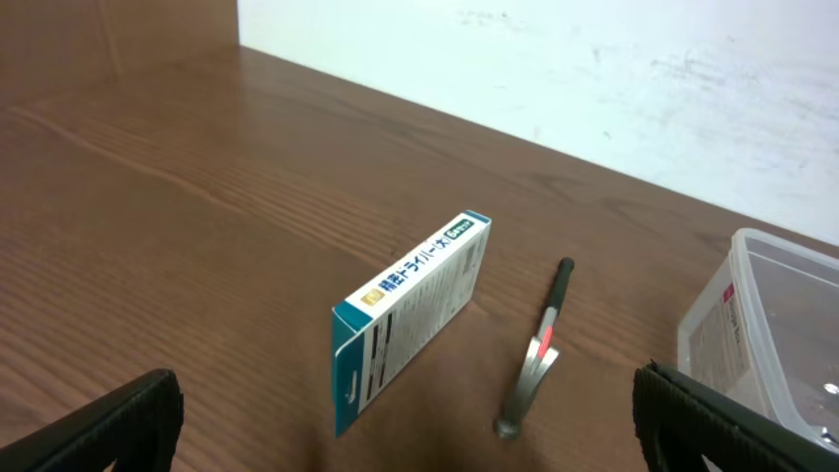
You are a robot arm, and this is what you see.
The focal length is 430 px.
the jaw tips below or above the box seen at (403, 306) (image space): below
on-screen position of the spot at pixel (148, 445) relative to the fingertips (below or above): below
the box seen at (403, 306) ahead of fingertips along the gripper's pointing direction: 11.9 centimetres
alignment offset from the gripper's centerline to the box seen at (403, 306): 1.0 centimetres left, then 6.2 centimetres down
